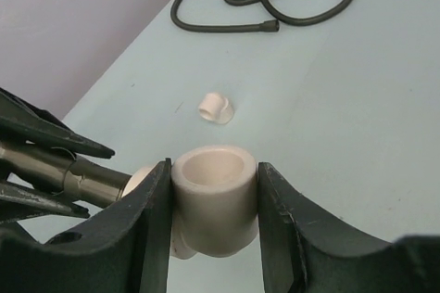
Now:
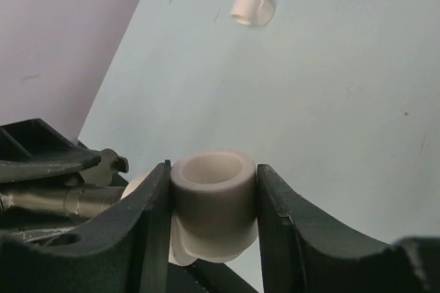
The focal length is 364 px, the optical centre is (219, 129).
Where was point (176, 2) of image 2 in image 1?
[139, 87]
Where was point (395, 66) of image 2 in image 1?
[333, 178]
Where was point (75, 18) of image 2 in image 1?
[32, 76]
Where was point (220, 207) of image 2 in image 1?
moved
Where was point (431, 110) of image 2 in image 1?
[361, 218]
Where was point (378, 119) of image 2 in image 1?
hidden
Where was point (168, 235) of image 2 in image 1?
on the gripper
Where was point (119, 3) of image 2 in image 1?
[79, 74]
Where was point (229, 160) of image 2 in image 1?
moved
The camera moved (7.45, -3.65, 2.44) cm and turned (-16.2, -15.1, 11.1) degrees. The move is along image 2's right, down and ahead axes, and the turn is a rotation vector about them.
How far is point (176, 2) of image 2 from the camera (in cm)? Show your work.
In image 1: (139, 87)
Lens distortion: small
With the camera's turn undone = (139, 87) rotated by (16.2, 15.1, -11.1) degrees = (217, -13)
Disparity in x = 217 − 176 = 41 px
Pixels from centre = 217 − 219 = -2 px
Depth = (focal length × move right − pixels from centre × move ahead) ÷ disparity = (364 × 7.45 − (-2) × 2.44) ÷ 41 = (2711.8 − (-4.88)) ÷ 41 = 2716.68 ÷ 41 = 66.3 cm
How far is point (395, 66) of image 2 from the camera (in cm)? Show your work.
In image 1: (333, 178)
Lens distortion: small
With the camera's turn undone = (333, 178) rotated by (16.2, 15.1, -11.1) degrees = (451, 37)
Disparity in x = 451 − 395 = 56 px
Pixels from centre = 451 − 219 = 232 px
Depth = (focal length × move right − pixels from centre × move ahead) ÷ disparity = (364 × 7.45 − 232 × 2.44) ÷ 56 = (2711.8 − 566.08) ÷ 56 = 2145.72 ÷ 56 = 38.3 cm
